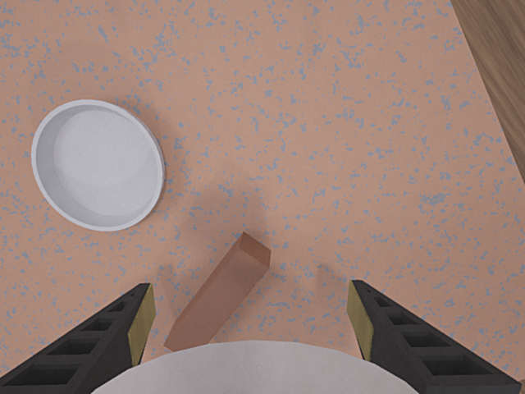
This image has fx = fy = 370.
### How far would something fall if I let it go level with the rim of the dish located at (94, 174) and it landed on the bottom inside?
1.0 centimeters.

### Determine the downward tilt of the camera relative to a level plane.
73°.

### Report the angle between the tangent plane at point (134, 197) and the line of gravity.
90°.

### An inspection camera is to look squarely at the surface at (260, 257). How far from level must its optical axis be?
1°.

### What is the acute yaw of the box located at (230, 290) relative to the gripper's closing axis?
55°.

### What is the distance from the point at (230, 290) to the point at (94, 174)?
8.7 centimeters.

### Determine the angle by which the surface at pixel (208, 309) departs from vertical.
90°.

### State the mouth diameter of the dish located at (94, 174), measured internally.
5.7 centimeters.

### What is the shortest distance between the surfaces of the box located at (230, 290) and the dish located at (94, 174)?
4.3 centimeters.

